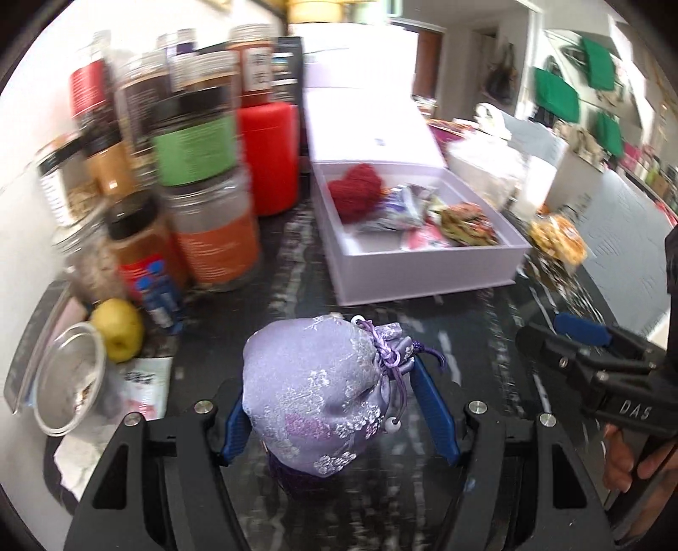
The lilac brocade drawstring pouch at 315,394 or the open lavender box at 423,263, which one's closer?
The lilac brocade drawstring pouch.
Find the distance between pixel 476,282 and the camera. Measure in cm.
26.0 cm.
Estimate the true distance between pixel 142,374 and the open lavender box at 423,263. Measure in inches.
10.7 in.
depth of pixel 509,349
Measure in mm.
212 mm.
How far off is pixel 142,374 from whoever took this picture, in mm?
172 mm.
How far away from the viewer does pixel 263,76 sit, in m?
0.230 m.
